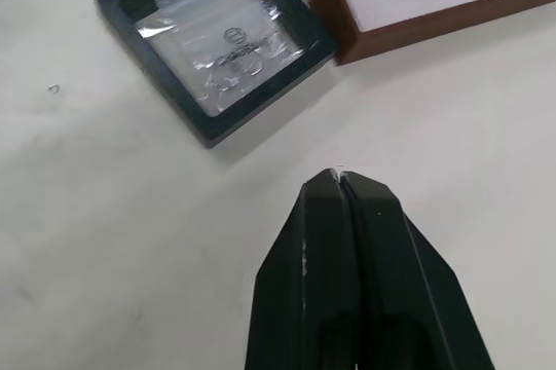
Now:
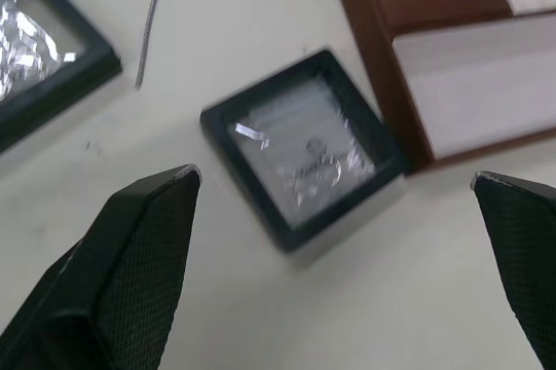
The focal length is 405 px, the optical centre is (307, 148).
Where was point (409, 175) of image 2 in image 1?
[340, 60]
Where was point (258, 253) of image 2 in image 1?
[182, 151]
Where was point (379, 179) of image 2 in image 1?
[305, 61]
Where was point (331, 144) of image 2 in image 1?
[251, 31]
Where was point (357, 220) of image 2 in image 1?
[288, 112]
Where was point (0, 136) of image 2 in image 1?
out of view
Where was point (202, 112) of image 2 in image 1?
out of view
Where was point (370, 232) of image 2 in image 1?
[303, 123]
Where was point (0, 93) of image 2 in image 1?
out of view
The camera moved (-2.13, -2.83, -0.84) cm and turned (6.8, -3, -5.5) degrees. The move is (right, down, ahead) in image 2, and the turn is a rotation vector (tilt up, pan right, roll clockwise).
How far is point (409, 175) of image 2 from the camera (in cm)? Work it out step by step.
Match in image 1: (340, 60)
Lens distortion: small
Without the rotation = (340, 60) rotated by (-6.8, 3, 5.5) degrees = (367, 113)
Parallax in y = 113 - 175 = -62 px
Pixels from centre = 113 - 148 = -35 px
Depth = (focal length * move down - pixels from centre * move ahead) / parallax = (405 * (-2.83) - (-35) * (-0.84)) / (-62) = (-1146.15 - 29.4) / (-62) = -1175.55 / (-62) = 19.0 cm
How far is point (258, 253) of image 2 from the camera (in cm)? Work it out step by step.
Match in image 1: (182, 151)
Lens distortion: small
Without the rotation = (182, 151) rotated by (-6.8, 3, 5.5) degrees = (202, 188)
Parallax in y = 188 - 253 = -65 px
Pixels from centre = 188 - 148 = 40 px
Depth = (focal length * move down - pixels from centre * move ahead) / parallax = (405 * (-2.83) - 40 * (-0.84)) / (-65) = (-1146.15 - (-33.6)) / (-65) = -1112.55 / (-65) = 17.1 cm
